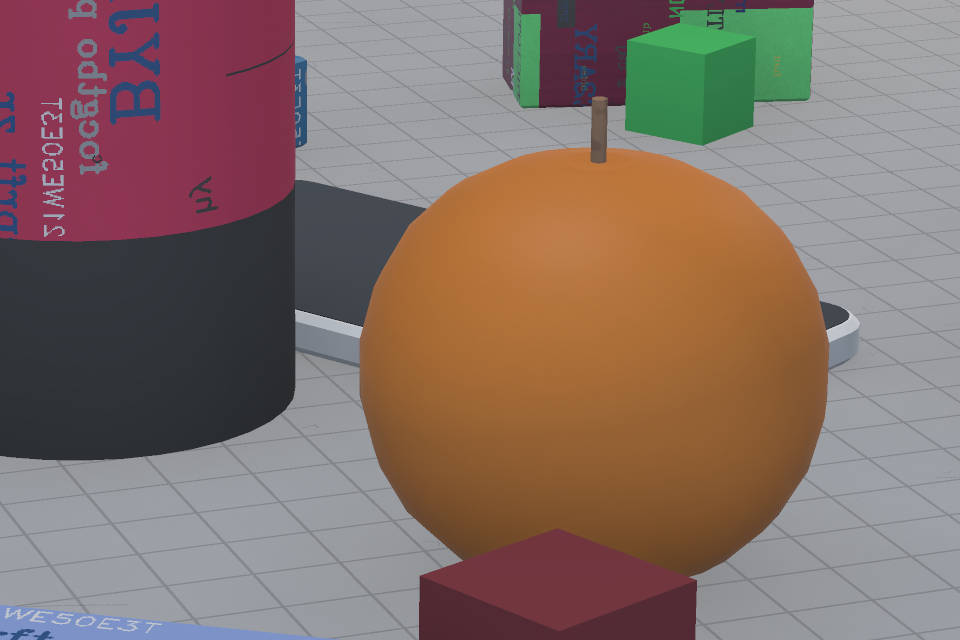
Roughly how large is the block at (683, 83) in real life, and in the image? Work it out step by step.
Physical size ≈ 3.0 cm
Endpoints: (626, 82), (754, 86)
Size in the image = √((754 - 626)² + (86 - 82)²) = 128 px
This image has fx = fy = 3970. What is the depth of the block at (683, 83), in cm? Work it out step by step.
Distance = focal length · physical size / size in the image = 3970 · 3.0 / 128 = 93.0 cm
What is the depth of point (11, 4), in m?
0.668
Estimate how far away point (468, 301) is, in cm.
60.6
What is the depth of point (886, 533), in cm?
66.4
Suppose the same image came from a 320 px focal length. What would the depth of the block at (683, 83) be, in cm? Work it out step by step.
Distance = focal length · physical size / size in the image = 320 · 3.0 / 128 = 7.5 cm
